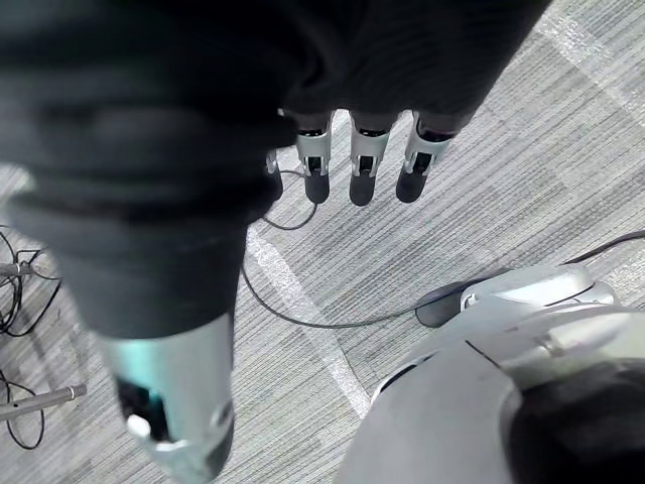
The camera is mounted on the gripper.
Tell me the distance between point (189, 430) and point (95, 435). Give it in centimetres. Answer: roughly 114.2 centimeters
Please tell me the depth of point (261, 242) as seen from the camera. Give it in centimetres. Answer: roughly 76.6 centimeters
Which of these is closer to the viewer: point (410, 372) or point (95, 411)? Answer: point (410, 372)
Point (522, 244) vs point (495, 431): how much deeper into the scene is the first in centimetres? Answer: roughly 48.6 centimeters
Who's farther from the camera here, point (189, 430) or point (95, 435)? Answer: point (95, 435)
